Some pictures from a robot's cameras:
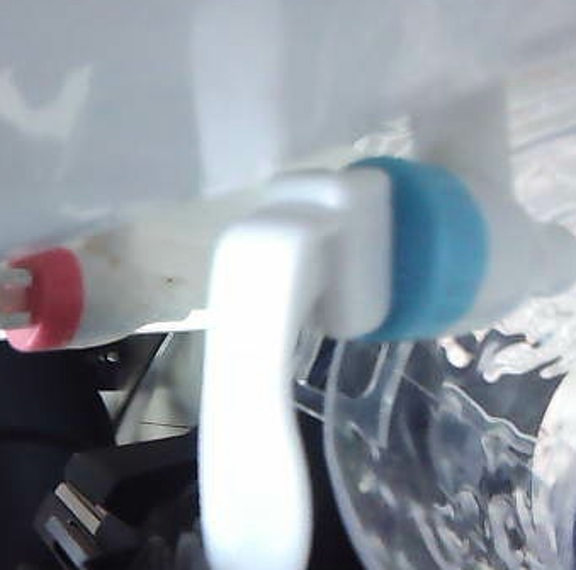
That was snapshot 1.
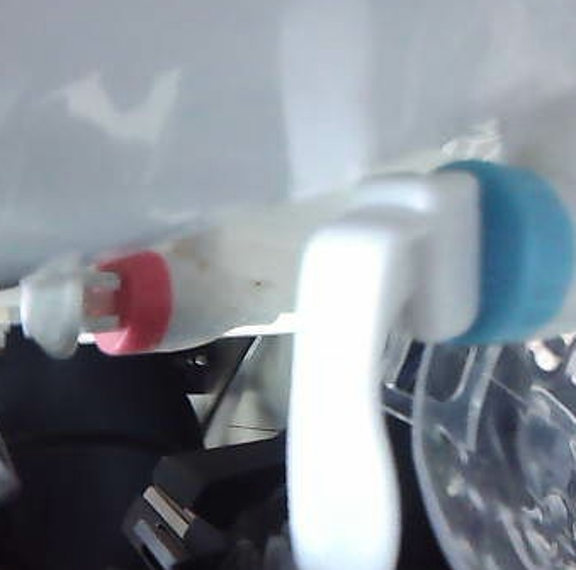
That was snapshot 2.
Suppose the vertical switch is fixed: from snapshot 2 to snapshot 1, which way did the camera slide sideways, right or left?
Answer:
Right.
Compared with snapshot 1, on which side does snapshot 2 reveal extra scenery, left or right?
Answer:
Left.
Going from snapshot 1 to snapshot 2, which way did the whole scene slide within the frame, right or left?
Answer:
Right.
